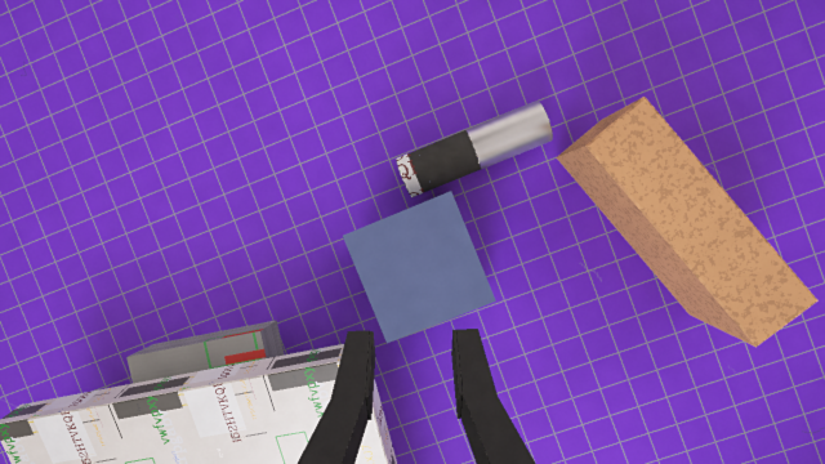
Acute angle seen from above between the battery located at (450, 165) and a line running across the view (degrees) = 22
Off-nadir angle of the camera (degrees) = 6
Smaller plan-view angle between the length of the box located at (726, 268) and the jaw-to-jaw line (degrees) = 51
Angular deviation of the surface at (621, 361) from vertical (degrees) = 90
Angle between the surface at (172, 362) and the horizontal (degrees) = 0
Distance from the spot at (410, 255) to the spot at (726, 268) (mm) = 109
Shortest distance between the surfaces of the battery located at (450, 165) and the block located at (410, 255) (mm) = 4
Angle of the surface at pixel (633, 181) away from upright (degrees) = 90
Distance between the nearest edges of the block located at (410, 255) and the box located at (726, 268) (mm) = 48
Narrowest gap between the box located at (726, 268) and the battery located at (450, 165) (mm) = 7
